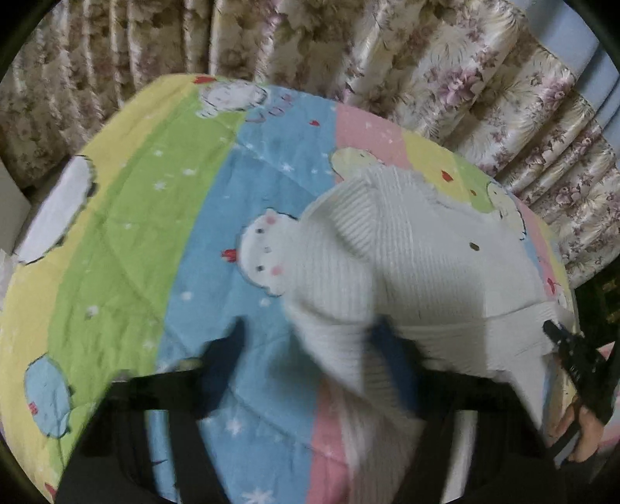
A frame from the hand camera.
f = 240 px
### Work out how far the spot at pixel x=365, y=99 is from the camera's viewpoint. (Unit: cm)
It's about 48.3 cm away.

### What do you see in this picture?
A white ribbed garment lies partly folded on a colourful striped quilt with cartoon faces, with floral curtains behind it, your blurry dark gripper in front, and a hand holding a black device at the right edge.

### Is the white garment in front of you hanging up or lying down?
Lying down, partly folded over

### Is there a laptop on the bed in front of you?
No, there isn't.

